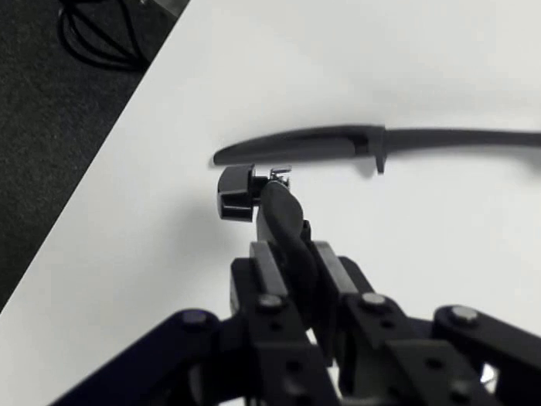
Prompt: depth from camera for the can opener located at column 280, row 216
Measure in inches. Answer in a sentence.
Response: In camera coordinates, the can opener located at column 280, row 216 has a depth of 7.3 inches.

Prompt: Can you see whether pixel column 485, row 78 or pixel column 270, row 334 is farther from the camera? Answer in a sentence.
Response: As for pixel column 485, row 78 and pixel column 270, row 334, the farther away is pixel column 485, row 78.

Prompt: Compute the depth of pixel column 117, row 129 in camera coordinates. Measure in inches. Answer in a sentence.
Response: In camera coordinates, pixel column 117, row 129 has a depth of 18.4 inches.

Prompt: How much further from the camera does pixel column 159, row 179 appear to be than pixel column 137, row 401 in inches? Answer in a sentence.
Response: How much farther pixel column 159, row 179 is than pixel column 137, row 401 from the camera: 14.3 inches.

Prompt: How far does pixel column 478, row 88 lie from the point of view of this shot in inches? Answer in a sentence.
Response: The z-distance from the camera to pixel column 478, row 88 is 15.7 inches.

Prompt: Does pixel column 229, row 133 lie beyond 26 inches of the camera? (yes/no)
Response: No

Prompt: Not the pixel distance, the real one: how far is the can opener located at column 280, row 216 from pixel column 159, row 179 in inches? Answer in a sentence.
Response: Measured point to point, the can opener located at column 280, row 216 and pixel column 159, row 179 are 11.4 inches apart.

